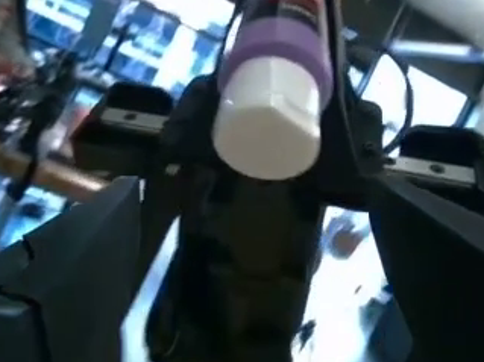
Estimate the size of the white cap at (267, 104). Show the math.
True size ≈ 3.4 cm
Edges: (264, 179), (269, 57)
Size in the image = √((269 - 264)² + (179 - 57)²) = 122 px
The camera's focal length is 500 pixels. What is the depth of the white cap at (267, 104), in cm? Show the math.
Distance from the camera = focal length × true size / size in the image = 500 × 3.4 / 122 = 13.9 cm
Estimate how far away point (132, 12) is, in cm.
403.0
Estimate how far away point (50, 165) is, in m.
1.56
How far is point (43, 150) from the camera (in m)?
1.61
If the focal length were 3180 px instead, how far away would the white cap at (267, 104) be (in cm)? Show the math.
Distance from the camera = focal length × true size / size in the image = 3180 × 3.4 / 122 = 88.6 cm
